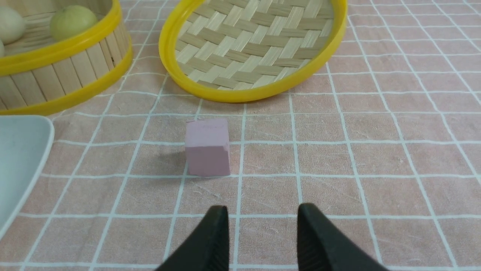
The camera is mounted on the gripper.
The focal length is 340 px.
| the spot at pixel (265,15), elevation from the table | 37 mm |
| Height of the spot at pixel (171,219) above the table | 0 mm |
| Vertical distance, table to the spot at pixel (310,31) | 37 mm |
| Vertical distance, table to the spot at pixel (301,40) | 31 mm |
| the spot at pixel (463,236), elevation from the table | 0 mm |
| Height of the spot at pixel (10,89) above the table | 37 mm |
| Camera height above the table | 219 mm |
